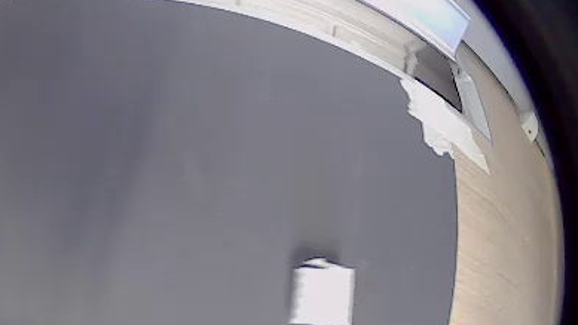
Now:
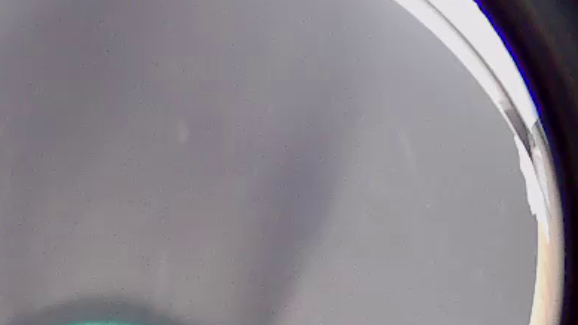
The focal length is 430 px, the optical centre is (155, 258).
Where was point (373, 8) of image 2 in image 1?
[174, 32]
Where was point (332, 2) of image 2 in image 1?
[125, 52]
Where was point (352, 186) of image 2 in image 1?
[132, 222]
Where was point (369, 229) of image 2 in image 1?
[151, 251]
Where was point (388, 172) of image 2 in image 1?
[168, 198]
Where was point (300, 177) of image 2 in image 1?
[87, 229]
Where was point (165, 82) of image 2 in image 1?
out of view
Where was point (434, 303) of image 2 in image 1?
[242, 292]
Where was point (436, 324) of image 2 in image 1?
[250, 309]
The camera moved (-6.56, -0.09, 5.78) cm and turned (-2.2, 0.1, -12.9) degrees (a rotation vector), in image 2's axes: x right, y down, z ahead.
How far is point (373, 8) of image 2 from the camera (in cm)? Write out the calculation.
Same point in image 1: (174, 32)
Lens distortion: too large to triangulate
Depth by eye ≈ 12.2 cm
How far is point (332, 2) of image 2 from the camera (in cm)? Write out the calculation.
Same point in image 1: (125, 52)
Lens distortion: too large to triangulate
Depth by eye ≈ 12.1 cm
